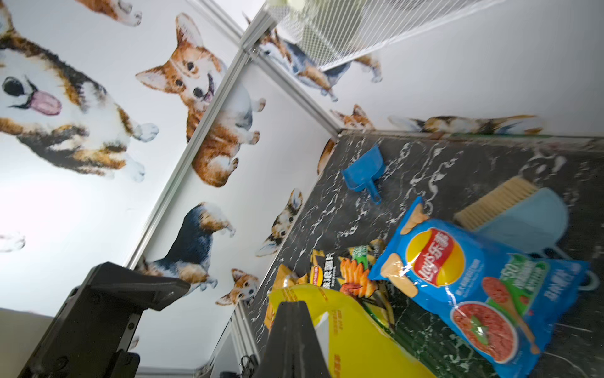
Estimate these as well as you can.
Tell me how far into the scene the spot at (206, 73) sits, measured from the camera. Use a full sentence. The distance between the lens and the spot at (206, 73) is 61.1 centimeters.
how far away is the spot at (211, 211) from the spot at (206, 73)
Use a full sentence. The actual distance between the spot at (206, 73) and the spot at (211, 211) is close to 39.4 centimeters.
What's the range from the camera to the spot at (296, 29)? Use a full sentence. In camera coordinates, the spot at (296, 29) has a depth of 27.5 centimeters.
